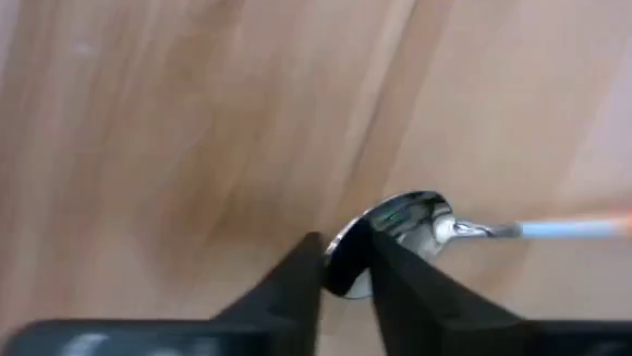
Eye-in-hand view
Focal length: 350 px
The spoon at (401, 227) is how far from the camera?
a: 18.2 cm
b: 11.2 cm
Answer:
b
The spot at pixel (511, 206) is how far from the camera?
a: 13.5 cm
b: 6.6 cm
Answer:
a
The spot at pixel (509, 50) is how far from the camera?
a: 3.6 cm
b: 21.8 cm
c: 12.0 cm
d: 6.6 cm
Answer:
c
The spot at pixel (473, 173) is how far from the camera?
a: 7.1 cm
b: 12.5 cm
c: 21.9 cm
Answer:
b
